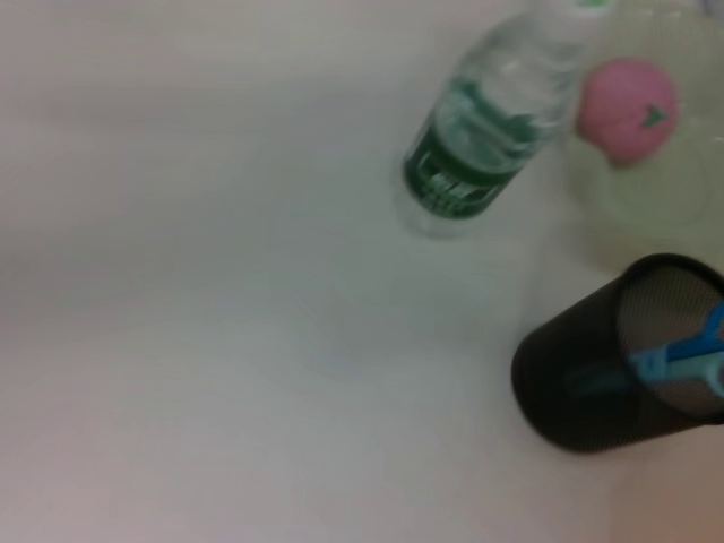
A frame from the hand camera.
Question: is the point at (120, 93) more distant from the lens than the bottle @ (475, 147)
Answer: yes

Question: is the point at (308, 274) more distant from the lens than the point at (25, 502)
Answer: yes

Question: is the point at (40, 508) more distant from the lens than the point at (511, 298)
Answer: no

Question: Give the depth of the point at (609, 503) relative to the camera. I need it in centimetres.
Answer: Somewhere near 38.4 cm.

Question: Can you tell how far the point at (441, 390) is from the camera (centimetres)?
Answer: Maybe 38.4 cm.

